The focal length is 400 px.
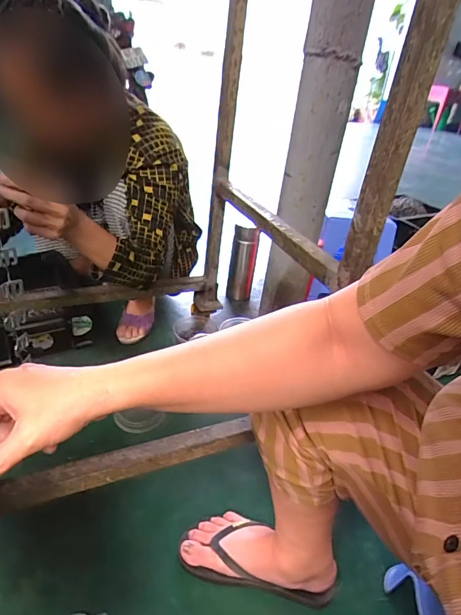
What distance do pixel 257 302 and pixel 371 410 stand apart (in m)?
0.91

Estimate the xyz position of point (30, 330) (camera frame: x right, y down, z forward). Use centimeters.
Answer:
(-45.1, 5.1, 89.6)

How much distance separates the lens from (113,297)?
942 mm

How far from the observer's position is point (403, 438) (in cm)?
39.3

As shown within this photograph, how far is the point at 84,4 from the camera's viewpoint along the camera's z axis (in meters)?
0.64

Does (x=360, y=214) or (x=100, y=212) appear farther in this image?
(x=100, y=212)

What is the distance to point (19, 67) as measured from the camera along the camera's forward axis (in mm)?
781

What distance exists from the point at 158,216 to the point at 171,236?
207 mm

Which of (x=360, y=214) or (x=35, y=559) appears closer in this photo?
(x=360, y=214)

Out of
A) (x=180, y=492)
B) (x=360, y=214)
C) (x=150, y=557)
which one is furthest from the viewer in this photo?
(x=180, y=492)

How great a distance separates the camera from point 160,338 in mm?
1098

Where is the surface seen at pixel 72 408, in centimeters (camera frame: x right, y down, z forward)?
(-11.6, 7.4, 29.3)

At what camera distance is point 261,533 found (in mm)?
592

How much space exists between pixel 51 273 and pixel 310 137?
2.602 ft

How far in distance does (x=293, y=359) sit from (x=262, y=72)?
95.6 centimetres

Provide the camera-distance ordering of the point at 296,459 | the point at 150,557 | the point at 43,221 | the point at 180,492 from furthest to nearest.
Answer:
1. the point at 180,492
2. the point at 150,557
3. the point at 43,221
4. the point at 296,459

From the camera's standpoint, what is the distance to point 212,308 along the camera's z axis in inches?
41.88

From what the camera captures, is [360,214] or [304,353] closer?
[304,353]

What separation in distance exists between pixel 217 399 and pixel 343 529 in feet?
1.67

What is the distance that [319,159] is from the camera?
0.83 m

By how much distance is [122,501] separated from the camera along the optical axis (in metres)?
0.67

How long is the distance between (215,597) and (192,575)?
0.04 m

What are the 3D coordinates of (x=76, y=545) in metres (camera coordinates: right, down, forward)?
(-0.237, 0.366, 0.611)
